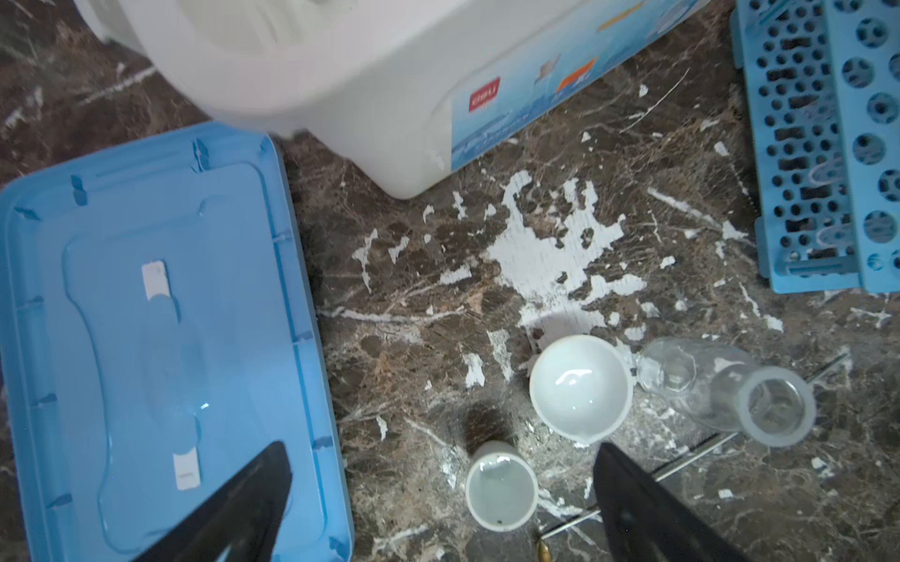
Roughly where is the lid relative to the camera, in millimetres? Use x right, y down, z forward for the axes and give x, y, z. [-231, 45, 249]
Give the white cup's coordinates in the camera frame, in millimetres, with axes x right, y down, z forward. [42, 127, 208]
